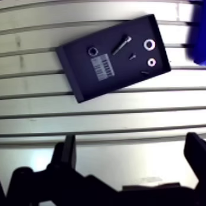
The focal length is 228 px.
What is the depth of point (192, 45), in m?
0.459
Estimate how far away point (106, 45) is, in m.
0.453
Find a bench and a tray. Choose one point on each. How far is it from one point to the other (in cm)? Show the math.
Bench: at (108, 118), depth ≈ 52.3 cm
Tray: at (83, 86), depth ≈ 48.6 cm
Gap in the image plane ≈ 8.9 cm
Depth gap = 52.3 − 48.6 = 3.7 cm
Straight-line distance = √(gap in the image plane² + depth gap²) = √(8.9² + 3.7²) = 9.6 cm
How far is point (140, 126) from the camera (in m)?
0.529
